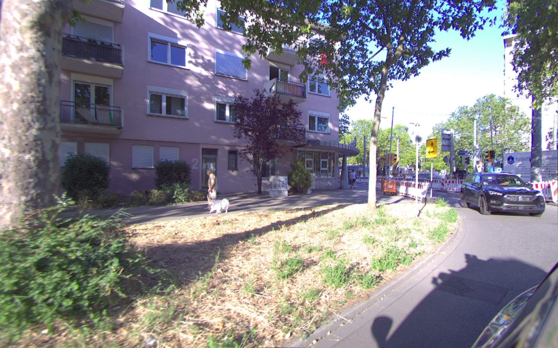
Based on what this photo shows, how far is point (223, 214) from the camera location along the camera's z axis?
9.10 meters

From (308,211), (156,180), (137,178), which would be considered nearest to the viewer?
(308,211)

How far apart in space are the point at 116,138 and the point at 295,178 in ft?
32.8

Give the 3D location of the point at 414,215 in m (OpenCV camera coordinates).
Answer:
(4.22, 1.31, 8.70)

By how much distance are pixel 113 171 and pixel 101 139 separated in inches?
63.8

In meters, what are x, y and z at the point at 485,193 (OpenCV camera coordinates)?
(8.46, 0.90, 11.61)

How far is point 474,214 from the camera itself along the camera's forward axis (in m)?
10.8

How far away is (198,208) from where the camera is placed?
10965 mm

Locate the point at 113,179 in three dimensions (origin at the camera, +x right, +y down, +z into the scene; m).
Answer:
(-8.18, 0.43, 14.59)

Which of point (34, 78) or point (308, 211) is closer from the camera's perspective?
point (34, 78)

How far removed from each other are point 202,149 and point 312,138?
8203 mm

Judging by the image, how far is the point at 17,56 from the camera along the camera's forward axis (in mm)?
2655

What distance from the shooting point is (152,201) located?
11.9m

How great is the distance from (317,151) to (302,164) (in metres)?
4.07

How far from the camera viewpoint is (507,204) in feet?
34.4

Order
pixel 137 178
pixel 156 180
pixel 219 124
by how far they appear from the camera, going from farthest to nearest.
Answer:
1. pixel 219 124
2. pixel 137 178
3. pixel 156 180

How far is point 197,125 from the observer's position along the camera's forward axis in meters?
16.8

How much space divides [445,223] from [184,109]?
1393cm

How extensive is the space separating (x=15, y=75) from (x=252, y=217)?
638cm

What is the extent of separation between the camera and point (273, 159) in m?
20.0

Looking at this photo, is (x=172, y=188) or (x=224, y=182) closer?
(x=172, y=188)

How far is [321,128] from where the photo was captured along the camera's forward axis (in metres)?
22.3

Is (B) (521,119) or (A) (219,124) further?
(B) (521,119)
